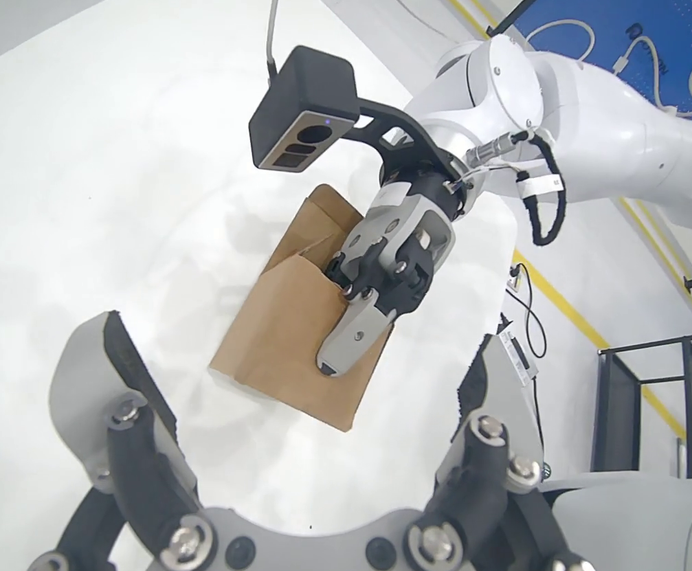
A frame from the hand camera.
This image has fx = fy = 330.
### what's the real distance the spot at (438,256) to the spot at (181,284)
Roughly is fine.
20 centimeters

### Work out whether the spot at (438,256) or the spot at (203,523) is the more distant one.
the spot at (438,256)

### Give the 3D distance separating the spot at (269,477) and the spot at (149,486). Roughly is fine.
23 centimeters

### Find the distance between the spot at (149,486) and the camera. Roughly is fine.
6 centimeters

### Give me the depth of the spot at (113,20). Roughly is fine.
30 centimeters

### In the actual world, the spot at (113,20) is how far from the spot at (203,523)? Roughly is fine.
43 centimeters

